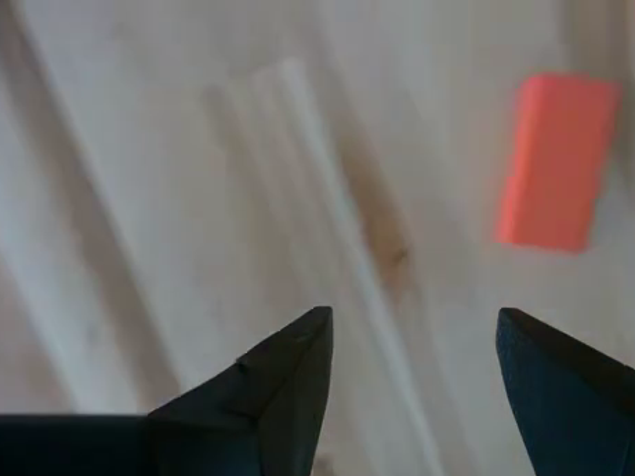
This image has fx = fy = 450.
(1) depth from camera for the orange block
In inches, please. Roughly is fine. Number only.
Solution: 6
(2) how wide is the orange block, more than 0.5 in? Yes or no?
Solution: Yes.
